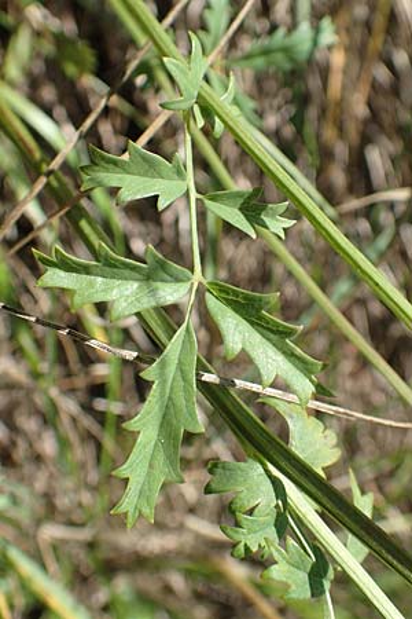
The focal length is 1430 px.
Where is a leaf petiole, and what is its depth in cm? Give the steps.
Position in the image: (192, 198)
Edge pixels: (186, 113), (198, 281)
Span in pixels = sqrt((198 - 186)**2 + (281 - 113)**2) = 168 px
True span ~ 2.4 cm
Depth = focal length * true span / span in pixels = 1430 * 2.4 / 168 = 20.4 cm
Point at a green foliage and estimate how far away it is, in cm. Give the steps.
Position in the image: (161, 427)
Edge pixels: (131, 526), (190, 323)
Span in pixels = sqrt((190 - 131)**2 + (526 - 323)**2) = 211 px
True span ~ 2.9 cm
Depth = focal length * true span / span in pixels = 1430 * 2.9 / 211 = 19.7 cm
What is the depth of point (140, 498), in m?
0.20
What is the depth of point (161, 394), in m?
0.20
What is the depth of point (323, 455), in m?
0.22
